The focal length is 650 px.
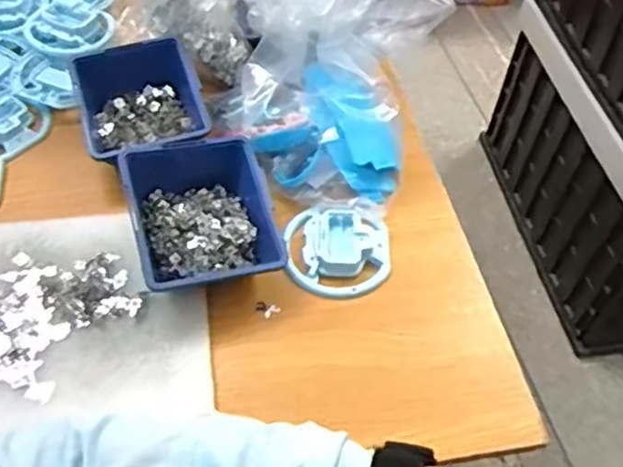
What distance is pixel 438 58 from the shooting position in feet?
5.501

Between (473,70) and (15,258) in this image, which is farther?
(473,70)

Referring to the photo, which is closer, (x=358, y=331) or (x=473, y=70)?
(x=358, y=331)

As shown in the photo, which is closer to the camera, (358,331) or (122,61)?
(358,331)

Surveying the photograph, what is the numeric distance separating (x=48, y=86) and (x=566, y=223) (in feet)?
3.336

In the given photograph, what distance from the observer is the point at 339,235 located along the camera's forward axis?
0.597 m

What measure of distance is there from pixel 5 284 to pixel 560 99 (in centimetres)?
110.1

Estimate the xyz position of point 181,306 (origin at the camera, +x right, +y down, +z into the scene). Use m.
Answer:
(-0.110, 0.061, 0.548)

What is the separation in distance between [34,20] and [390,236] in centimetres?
48.4

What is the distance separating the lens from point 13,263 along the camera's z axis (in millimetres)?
570

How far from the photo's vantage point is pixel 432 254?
60.2cm

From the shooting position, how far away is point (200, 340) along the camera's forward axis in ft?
1.757

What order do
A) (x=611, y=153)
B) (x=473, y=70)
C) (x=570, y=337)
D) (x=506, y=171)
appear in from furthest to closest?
(x=473, y=70)
(x=506, y=171)
(x=570, y=337)
(x=611, y=153)

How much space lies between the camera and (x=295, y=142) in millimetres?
632

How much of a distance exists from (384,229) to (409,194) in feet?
0.188

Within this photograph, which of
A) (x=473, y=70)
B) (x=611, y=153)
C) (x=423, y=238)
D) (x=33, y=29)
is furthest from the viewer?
(x=473, y=70)

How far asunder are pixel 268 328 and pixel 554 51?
996mm

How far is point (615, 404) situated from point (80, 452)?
1204 millimetres

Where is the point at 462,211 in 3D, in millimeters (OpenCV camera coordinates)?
(335, -49, 1471)

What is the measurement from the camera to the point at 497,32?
6.340 ft

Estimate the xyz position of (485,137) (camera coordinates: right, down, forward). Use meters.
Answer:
(0.429, -0.238, 1.644)

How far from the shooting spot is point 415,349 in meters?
0.547

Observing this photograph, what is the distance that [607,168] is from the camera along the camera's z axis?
1.185m
